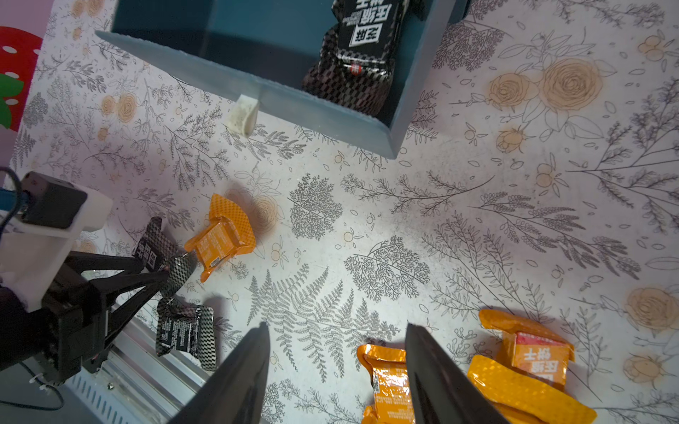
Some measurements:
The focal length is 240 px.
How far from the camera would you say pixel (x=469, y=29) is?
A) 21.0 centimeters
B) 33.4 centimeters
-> A) 21.0 centimeters
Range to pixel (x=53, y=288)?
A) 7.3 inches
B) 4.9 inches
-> A) 7.3 inches
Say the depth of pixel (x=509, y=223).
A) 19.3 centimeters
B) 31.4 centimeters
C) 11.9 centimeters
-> A) 19.3 centimeters
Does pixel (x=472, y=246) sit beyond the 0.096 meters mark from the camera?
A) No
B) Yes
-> B) Yes
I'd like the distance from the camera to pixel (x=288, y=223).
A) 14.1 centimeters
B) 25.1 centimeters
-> B) 25.1 centimeters
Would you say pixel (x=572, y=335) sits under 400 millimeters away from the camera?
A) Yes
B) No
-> A) Yes
